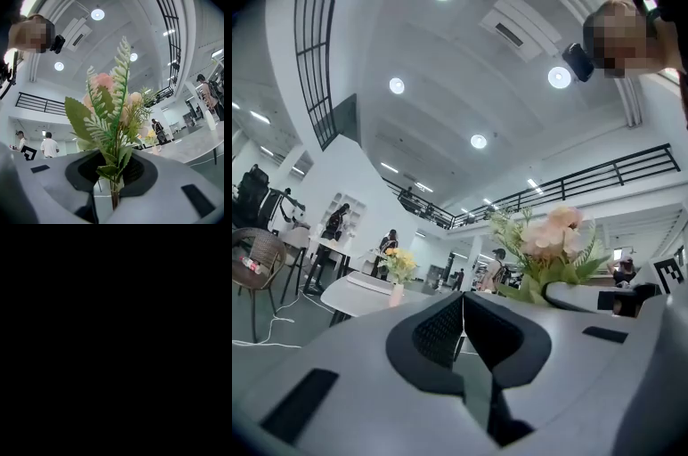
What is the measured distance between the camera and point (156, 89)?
707.3cm

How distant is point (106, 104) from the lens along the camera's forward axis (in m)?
0.118

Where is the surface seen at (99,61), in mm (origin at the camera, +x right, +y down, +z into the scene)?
(-857, -3453, 3864)

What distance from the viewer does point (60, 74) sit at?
3.565 meters

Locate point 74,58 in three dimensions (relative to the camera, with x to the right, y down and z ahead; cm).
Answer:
(-232.7, -334.2, 315.5)

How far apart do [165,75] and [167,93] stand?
8.842 feet

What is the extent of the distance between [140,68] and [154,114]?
410.8 cm

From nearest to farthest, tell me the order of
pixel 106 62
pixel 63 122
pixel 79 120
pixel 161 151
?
1. pixel 79 120
2. pixel 161 151
3. pixel 63 122
4. pixel 106 62

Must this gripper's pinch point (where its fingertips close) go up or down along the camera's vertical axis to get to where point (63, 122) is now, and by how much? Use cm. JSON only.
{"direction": "down", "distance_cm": 49.7}

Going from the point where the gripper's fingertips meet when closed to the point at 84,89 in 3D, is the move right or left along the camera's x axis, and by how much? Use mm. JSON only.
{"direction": "left", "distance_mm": 2405}

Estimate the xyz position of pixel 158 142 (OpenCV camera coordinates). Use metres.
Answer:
(2.602, 1.716, 3.023)

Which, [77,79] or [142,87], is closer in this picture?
[77,79]

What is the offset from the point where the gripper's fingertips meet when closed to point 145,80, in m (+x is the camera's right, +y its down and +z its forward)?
(3.500, -3.317, 5.944)

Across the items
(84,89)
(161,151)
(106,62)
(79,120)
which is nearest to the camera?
(79,120)

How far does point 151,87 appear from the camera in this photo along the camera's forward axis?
22.403 feet

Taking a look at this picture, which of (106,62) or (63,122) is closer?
(63,122)

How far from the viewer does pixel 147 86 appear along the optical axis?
21.992 feet

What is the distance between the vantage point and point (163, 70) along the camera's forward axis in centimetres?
482.3

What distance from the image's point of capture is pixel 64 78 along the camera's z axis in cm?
390.8

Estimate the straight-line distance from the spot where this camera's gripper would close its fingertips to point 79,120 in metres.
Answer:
0.065

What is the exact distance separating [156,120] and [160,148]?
3.167 meters

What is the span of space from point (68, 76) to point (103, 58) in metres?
2.774

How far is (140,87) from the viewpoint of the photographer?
22.274ft

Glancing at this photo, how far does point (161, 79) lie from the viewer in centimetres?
579.0

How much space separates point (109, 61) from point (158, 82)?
232.83 inches

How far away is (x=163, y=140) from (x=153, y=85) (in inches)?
252.65

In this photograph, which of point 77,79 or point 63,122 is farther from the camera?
point 77,79
